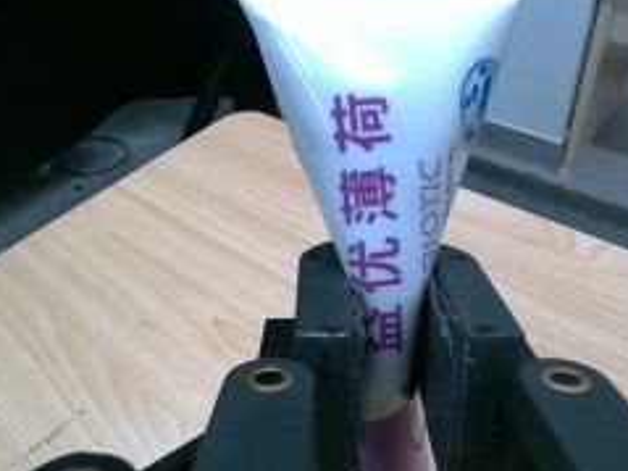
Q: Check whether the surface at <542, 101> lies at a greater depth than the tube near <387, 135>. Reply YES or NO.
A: YES
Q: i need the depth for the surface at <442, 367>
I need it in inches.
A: Roughly 3.2 in from the viewpoint.
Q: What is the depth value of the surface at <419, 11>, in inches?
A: Roughly 2.9 in.
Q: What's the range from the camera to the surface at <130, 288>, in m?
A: The depth is 0.344 m.
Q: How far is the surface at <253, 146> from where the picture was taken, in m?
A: Roughly 0.453 m from the viewpoint.
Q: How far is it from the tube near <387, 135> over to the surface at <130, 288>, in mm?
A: I'd say 296 mm.
